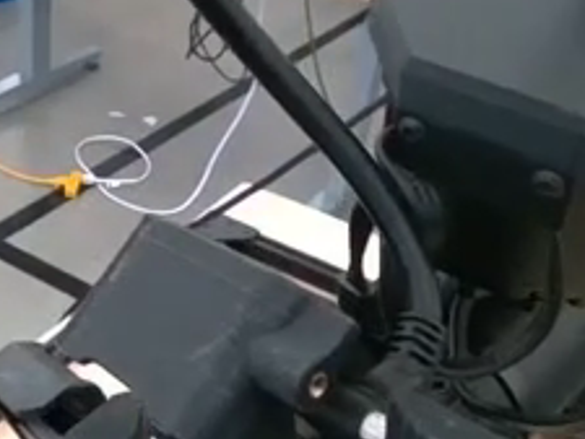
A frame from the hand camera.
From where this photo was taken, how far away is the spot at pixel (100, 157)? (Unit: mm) 2804 mm
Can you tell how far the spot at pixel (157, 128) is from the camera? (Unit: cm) 306.0 cm
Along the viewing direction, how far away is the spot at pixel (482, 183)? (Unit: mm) 164 mm
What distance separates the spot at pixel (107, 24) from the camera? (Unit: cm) 378.3 cm
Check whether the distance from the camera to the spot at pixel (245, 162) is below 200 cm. no
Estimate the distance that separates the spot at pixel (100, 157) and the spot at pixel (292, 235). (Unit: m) 2.016 m
